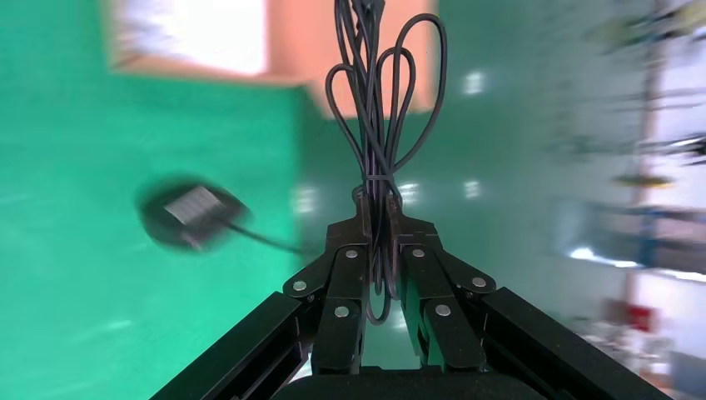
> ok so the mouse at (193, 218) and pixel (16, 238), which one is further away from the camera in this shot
mouse at (193, 218)
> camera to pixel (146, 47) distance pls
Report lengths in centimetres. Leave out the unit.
34.6
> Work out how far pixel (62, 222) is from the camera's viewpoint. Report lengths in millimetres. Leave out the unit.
312
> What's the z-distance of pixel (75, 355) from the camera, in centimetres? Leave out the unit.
32.6
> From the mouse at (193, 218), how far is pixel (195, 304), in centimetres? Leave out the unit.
10.0
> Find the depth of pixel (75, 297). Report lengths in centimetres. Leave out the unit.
32.3
